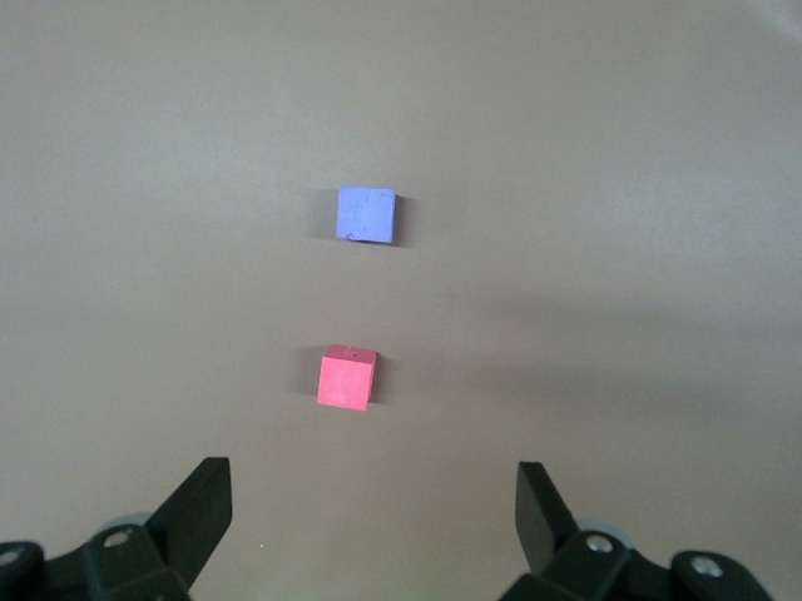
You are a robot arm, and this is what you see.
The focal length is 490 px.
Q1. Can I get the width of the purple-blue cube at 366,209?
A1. Approximately 60 millimeters.

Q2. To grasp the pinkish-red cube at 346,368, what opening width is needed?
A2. Approximately 59 millimeters.

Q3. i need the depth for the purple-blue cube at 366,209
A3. Approximately 543 millimeters.

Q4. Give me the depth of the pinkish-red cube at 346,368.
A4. Approximately 571 millimeters.

